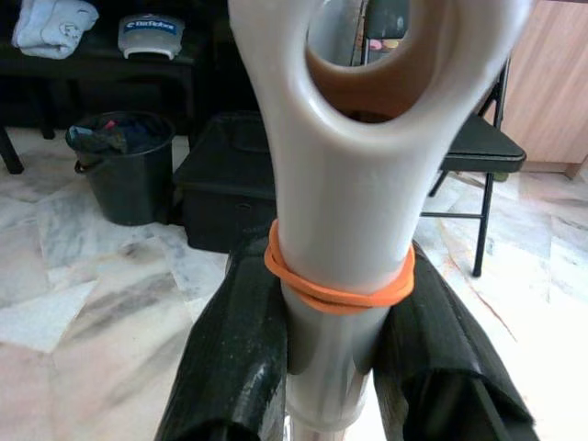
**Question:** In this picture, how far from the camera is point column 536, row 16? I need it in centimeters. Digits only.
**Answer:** 125.1

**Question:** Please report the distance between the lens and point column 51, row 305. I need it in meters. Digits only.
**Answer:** 0.937

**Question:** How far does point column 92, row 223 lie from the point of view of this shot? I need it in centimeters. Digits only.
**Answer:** 117.1

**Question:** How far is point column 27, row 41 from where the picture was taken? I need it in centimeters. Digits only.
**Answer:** 100.0

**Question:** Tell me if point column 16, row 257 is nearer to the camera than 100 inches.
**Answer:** Yes

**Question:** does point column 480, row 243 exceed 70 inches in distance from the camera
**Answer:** No

